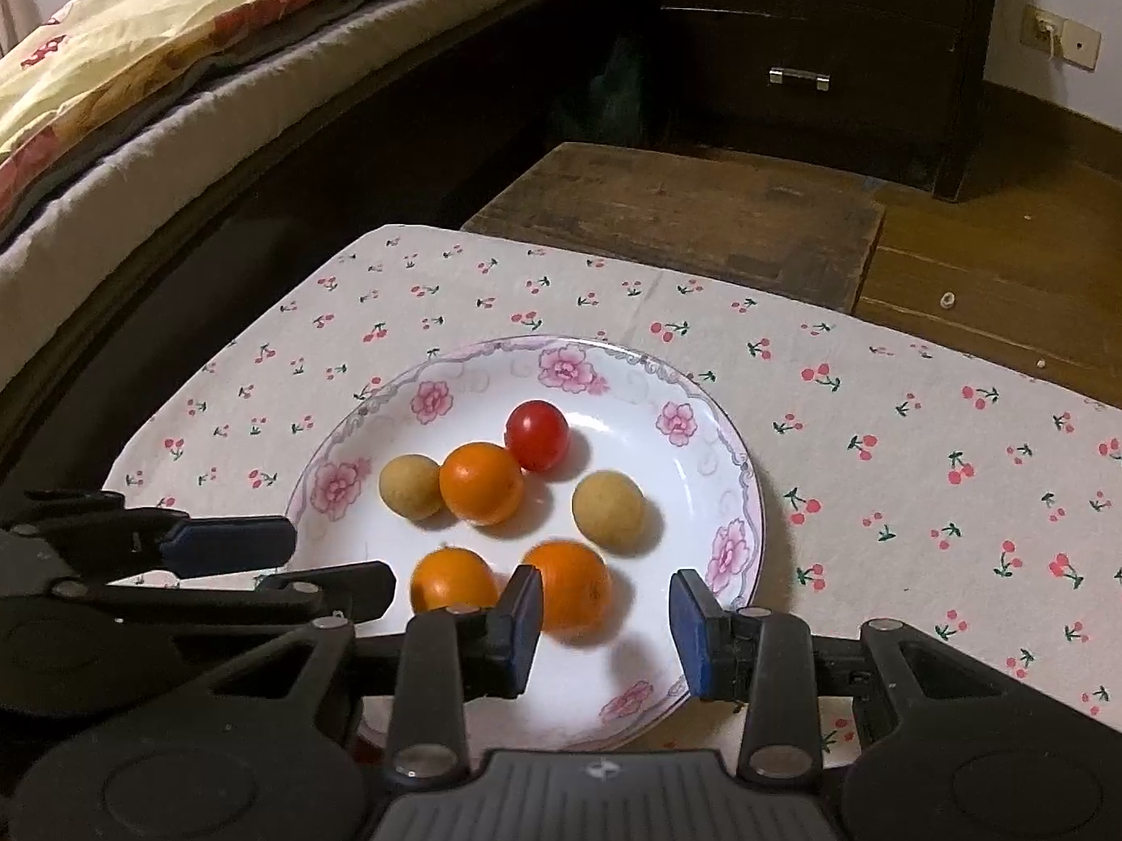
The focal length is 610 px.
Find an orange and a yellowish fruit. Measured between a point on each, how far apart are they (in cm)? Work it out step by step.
Orange: at (481, 480), depth ≈ 22.3 cm
Yellowish fruit: at (607, 502), depth ≈ 21.7 cm
Difference in the image plane ≈ 4.8 cm
Depth difference = 22.3 − 21.7 = 0.6 cm
Total distance = √(difference in the image plane² + depth difference²) = √(4.8² + 0.6²) = 4.8 cm
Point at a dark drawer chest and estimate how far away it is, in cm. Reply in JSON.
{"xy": [820, 18], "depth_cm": 66.7}
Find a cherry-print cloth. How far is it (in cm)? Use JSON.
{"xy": [1041, 528], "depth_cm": 20.9}
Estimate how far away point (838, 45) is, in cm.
69.1
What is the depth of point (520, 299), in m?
0.341
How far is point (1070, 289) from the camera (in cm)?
67.6
